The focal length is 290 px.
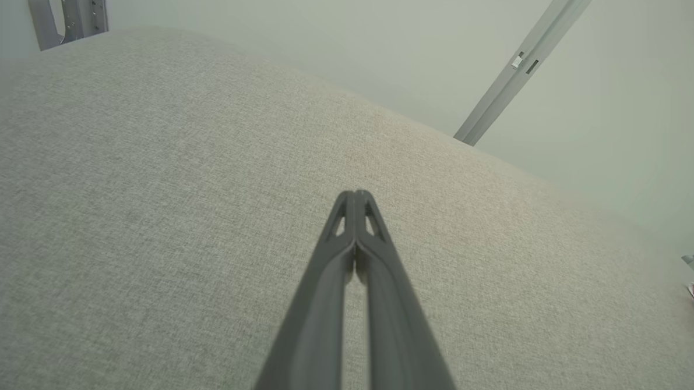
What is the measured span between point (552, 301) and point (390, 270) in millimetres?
270

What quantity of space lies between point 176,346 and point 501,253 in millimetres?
269

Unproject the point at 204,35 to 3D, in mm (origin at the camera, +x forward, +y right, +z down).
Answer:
(401, -208, -234)

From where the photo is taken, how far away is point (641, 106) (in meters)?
0.68

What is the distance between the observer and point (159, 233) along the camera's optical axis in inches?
6.78

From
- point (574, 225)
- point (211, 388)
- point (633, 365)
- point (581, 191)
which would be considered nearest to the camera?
point (211, 388)

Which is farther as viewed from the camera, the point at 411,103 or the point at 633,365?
the point at 411,103

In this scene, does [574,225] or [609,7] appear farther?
[609,7]

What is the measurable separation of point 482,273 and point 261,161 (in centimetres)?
21.2

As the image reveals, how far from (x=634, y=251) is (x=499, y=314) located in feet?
1.18

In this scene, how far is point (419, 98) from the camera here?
725 millimetres

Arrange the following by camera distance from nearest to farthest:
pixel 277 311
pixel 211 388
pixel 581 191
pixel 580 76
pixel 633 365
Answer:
pixel 211 388, pixel 277 311, pixel 633 365, pixel 580 76, pixel 581 191

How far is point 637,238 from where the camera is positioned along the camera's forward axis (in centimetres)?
46.4

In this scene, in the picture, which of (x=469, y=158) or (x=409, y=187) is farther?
(x=469, y=158)

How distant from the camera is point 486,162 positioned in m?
0.43

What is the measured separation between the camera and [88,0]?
644mm

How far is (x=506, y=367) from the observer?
7.87 inches

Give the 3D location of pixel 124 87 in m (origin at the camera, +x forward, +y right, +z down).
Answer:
(0.250, -0.203, -0.099)

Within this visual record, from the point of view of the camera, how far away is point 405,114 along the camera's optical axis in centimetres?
75.4

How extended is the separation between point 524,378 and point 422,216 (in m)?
0.14

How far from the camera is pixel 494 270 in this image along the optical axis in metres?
0.26

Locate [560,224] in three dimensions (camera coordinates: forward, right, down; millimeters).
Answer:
(367, 278, 39)

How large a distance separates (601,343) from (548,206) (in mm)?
196
